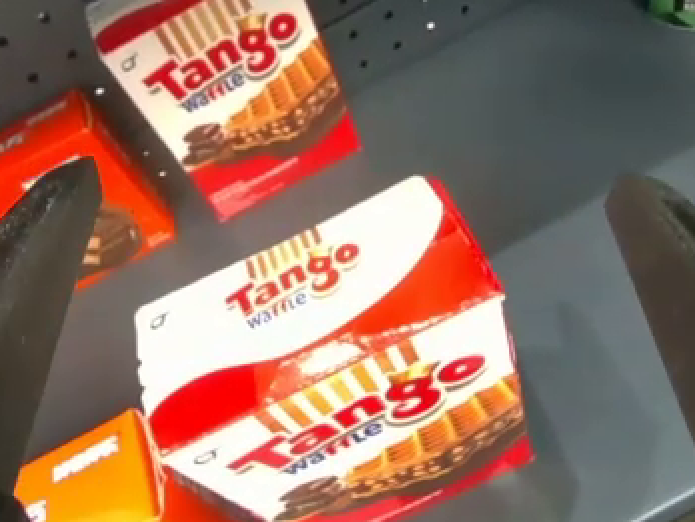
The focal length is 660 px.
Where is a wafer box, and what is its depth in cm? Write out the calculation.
Position in the image: (334, 397)
Endpoints: (165, 458), (499, 306)
Size in pixels = √((499 − 165)² + (458 − 306)²) = 367 px
Physical size ≈ 9.4 cm
Depth = focal length × physical size / size in pixels = 660 × 9.4 / 367 = 16.9 cm
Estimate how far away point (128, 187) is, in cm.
36.9
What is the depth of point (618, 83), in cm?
37.0
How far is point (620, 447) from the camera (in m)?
0.26
